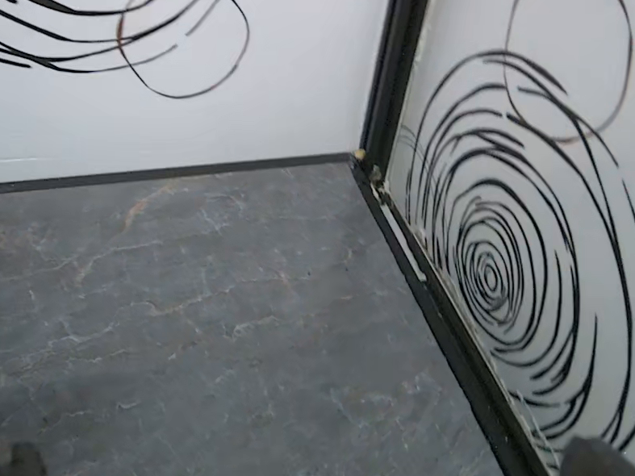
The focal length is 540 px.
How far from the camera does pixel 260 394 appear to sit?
397 millimetres

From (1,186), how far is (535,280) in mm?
486

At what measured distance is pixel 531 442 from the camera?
45.0cm

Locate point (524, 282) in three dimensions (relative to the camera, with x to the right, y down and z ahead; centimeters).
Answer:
(16.0, 2.9, 43.4)

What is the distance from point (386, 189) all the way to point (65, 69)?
365 mm

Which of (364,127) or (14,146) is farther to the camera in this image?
(364,127)

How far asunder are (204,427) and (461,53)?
349mm

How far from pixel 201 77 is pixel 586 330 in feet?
1.28

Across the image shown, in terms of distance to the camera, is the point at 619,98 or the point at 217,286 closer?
the point at 619,98

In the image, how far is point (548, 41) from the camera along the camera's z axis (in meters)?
0.37

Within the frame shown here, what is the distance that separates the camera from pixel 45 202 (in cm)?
49.5

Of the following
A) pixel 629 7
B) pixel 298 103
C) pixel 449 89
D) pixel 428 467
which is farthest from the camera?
pixel 298 103

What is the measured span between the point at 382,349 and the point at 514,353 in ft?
0.37

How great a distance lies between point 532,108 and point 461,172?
11.3 centimetres

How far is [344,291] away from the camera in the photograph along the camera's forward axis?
0.47m

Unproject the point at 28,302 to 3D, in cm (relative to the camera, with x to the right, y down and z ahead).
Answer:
(-22.3, 4.4, 42.2)

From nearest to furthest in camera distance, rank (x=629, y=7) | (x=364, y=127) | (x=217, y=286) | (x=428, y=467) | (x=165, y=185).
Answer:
(x=629, y=7), (x=428, y=467), (x=217, y=286), (x=165, y=185), (x=364, y=127)

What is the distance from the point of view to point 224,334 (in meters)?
0.43

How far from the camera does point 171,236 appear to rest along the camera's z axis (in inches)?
19.17

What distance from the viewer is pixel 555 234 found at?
393mm

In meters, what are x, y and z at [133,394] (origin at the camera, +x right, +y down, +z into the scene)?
(-0.127, 0.097, 0.385)

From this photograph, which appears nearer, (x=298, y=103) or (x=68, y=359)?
(x=68, y=359)

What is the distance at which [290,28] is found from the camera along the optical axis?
516mm
